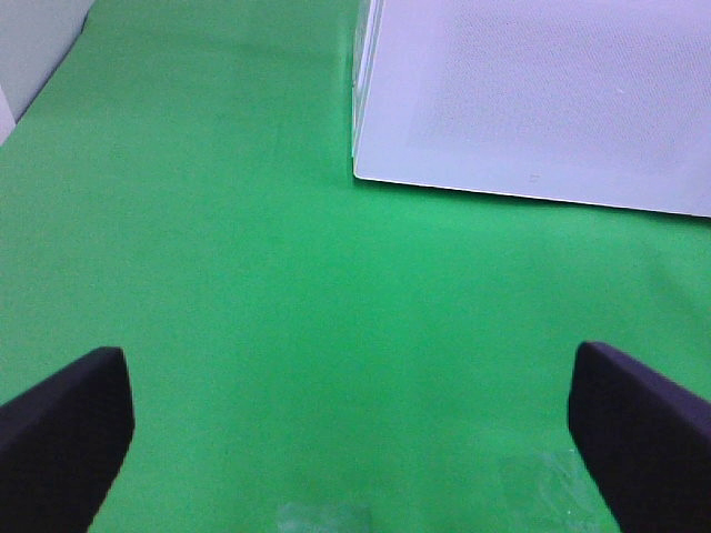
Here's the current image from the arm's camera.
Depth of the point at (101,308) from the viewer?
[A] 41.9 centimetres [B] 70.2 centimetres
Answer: [A]
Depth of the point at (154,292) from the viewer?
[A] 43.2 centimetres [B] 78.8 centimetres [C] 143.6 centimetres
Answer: [A]
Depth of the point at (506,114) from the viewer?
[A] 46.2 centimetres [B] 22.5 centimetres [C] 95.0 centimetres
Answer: [A]
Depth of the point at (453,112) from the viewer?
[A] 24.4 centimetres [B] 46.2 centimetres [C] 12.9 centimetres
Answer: [B]
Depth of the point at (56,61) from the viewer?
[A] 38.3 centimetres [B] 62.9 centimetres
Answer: [B]
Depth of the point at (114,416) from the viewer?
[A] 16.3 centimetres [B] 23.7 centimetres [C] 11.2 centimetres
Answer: [C]
